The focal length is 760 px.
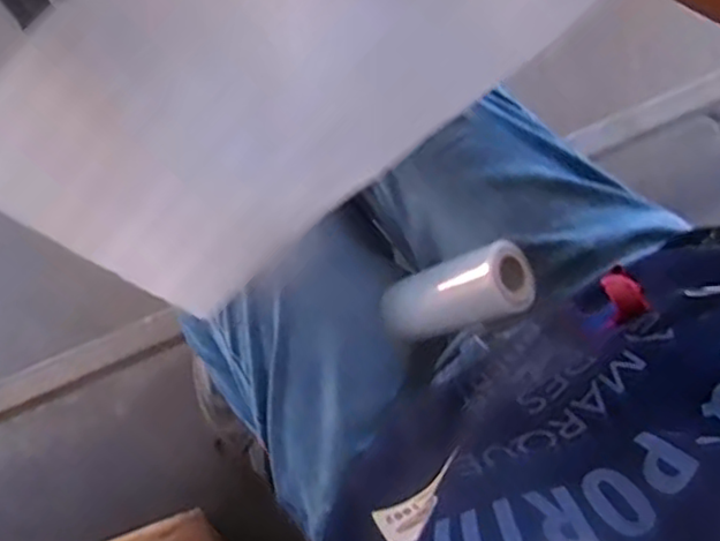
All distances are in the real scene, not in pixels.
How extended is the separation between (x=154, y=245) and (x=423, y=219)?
0.648 ft

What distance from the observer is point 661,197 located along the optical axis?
3.203 feet

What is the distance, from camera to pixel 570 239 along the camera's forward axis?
1.627 ft

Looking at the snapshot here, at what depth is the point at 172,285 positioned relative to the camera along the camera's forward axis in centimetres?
41.8

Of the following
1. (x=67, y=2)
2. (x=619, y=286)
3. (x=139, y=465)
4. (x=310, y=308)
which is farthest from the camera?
(x=139, y=465)

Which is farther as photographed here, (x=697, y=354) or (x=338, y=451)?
(x=338, y=451)

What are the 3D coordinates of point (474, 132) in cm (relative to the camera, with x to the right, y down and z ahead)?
(7.5, -9.2, 49.9)

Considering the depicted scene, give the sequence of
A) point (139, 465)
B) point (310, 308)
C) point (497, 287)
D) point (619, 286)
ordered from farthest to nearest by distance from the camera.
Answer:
point (139, 465) > point (310, 308) > point (497, 287) > point (619, 286)

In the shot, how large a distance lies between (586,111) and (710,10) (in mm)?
760

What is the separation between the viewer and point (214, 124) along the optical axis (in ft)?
1.206

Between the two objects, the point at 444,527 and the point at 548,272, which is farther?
the point at 548,272

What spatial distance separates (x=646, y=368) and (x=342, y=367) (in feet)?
0.908

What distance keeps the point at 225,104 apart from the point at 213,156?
0.028 metres

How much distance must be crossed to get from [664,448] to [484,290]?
0.844 feet

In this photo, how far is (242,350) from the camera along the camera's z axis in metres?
0.546

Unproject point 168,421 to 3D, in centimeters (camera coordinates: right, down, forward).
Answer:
(-22.6, 17.8, 89.9)

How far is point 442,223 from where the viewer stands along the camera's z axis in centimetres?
51.8

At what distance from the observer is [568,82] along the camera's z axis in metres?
1.021

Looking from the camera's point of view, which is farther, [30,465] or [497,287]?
[30,465]

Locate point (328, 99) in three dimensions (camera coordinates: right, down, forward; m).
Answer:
(-0.015, -0.084, 0.372)

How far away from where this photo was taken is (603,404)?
0.915 ft

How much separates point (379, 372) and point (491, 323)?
85 mm

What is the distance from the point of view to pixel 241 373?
0.555 meters
